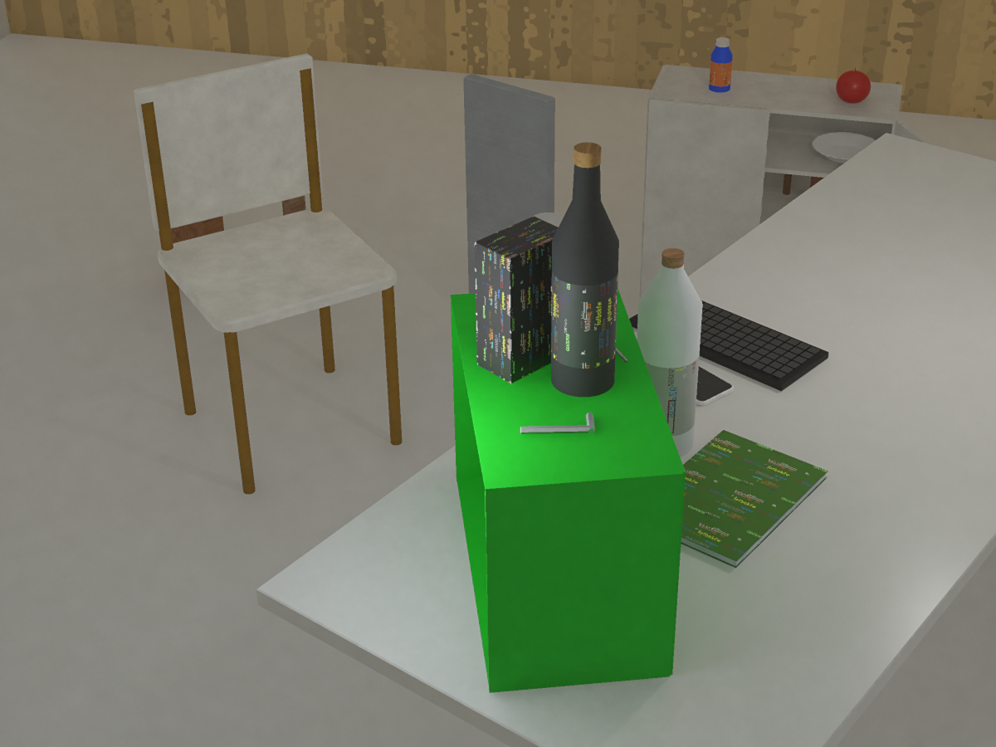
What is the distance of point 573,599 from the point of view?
5.834 feet

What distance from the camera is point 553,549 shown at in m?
1.735

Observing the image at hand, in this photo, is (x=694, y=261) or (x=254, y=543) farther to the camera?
(x=694, y=261)

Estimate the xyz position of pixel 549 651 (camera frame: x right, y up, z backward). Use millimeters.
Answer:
(60, -325, -1817)

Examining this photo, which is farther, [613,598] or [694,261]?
[694,261]

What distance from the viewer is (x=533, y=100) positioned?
374.3 cm

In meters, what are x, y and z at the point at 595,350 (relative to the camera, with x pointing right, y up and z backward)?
(0.113, 0.026, -1.800)

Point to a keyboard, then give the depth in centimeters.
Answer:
(754, 348), 246.0 centimeters

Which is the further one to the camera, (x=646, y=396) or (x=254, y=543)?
(x=254, y=543)

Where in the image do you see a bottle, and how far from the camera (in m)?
(584, 286), 1.753 m

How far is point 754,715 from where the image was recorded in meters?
1.805

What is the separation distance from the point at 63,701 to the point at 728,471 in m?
1.515

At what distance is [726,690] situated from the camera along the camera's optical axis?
1840mm

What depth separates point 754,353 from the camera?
244.5 centimetres

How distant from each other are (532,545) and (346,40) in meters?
4.381

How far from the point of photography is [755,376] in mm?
2406

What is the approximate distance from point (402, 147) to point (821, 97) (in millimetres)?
1932

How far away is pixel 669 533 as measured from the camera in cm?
174.2

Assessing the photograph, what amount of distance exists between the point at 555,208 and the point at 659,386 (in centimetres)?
268.7
